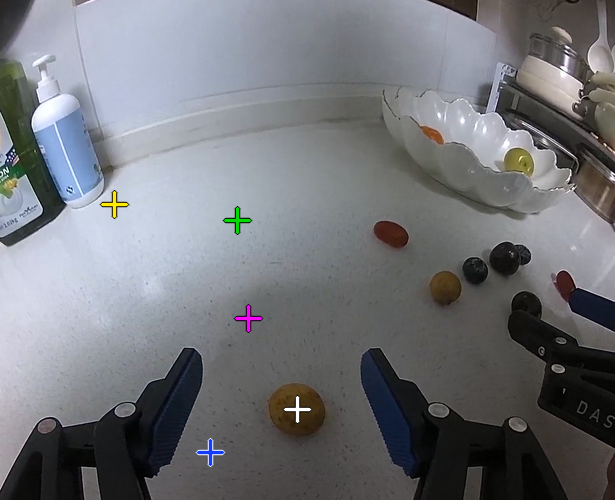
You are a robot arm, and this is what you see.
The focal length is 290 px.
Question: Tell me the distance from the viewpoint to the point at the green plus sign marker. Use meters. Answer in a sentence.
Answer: I'd estimate 0.243 m.

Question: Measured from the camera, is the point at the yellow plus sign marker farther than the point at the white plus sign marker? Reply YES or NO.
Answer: YES

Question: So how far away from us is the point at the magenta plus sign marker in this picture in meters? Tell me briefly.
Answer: Somewhere near 0.176 m.

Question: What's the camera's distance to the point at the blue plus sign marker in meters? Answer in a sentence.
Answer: I'd say 0.115 m.

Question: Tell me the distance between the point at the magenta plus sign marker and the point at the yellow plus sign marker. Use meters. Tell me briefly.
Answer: Close to 0.213 m.

